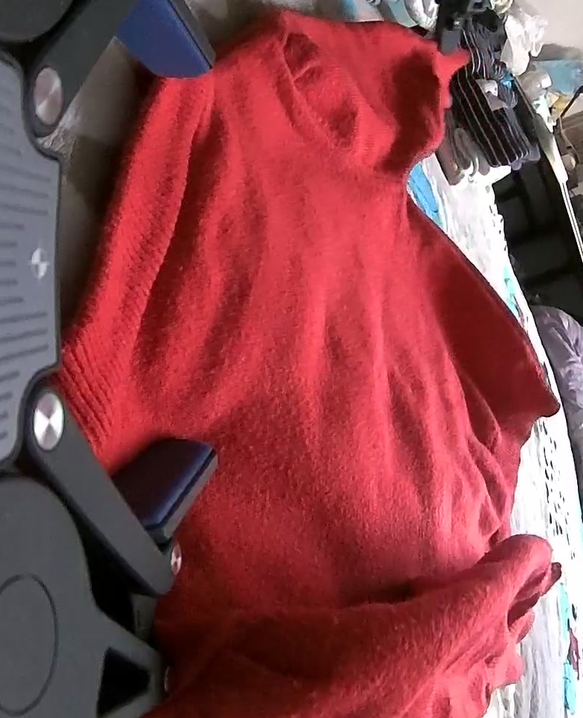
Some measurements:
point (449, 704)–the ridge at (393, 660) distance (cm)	13.0
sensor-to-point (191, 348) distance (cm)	15.8
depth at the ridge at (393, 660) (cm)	12.3
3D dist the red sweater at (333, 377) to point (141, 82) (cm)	13.0
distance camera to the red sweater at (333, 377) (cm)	21.3
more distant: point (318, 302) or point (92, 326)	point (318, 302)
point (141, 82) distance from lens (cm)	16.9
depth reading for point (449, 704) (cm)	21.1
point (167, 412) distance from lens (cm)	14.9
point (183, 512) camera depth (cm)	11.4
